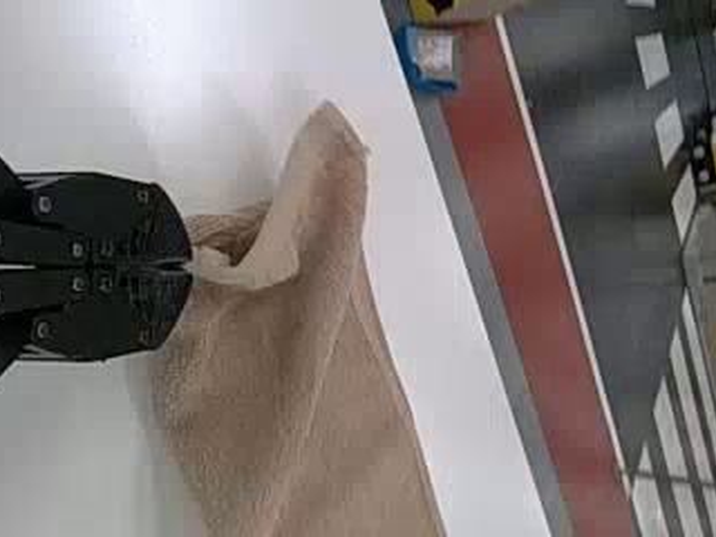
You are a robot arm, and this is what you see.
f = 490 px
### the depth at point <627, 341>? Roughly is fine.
Approx. 3.6 m.

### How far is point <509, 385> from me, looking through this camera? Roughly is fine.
Approx. 2.2 m.

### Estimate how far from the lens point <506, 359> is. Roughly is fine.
Approx. 2.2 m.

